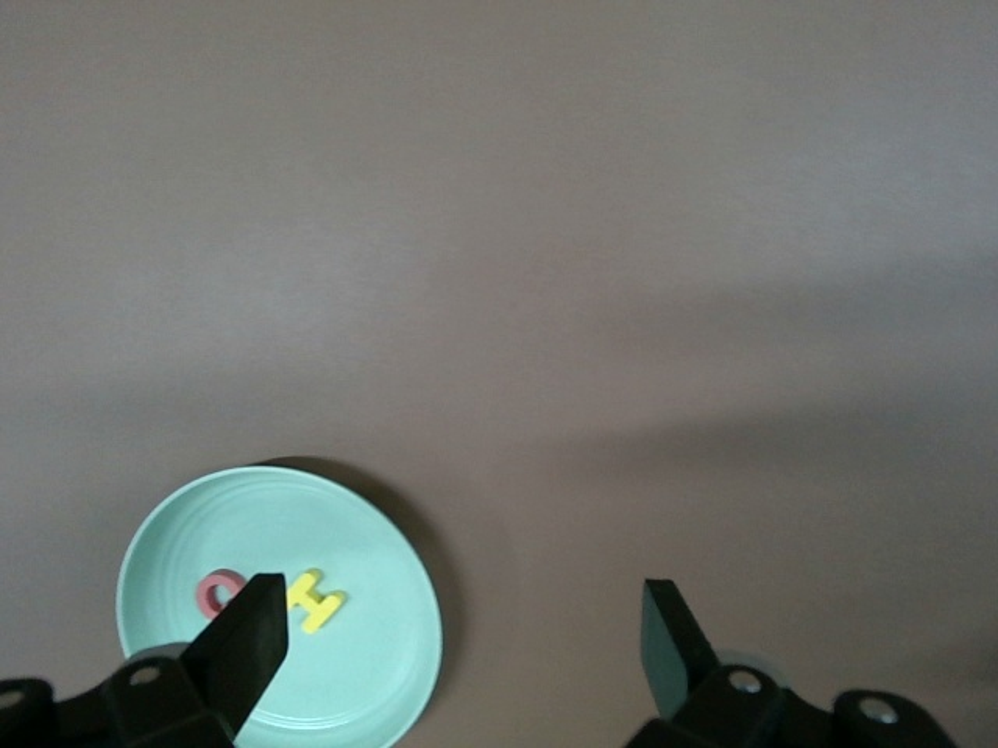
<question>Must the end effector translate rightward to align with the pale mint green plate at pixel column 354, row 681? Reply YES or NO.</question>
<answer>NO.</answer>
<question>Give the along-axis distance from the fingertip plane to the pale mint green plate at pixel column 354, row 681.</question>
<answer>~204 millimeters.</answer>
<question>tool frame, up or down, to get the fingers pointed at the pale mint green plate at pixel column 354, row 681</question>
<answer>Down.</answer>
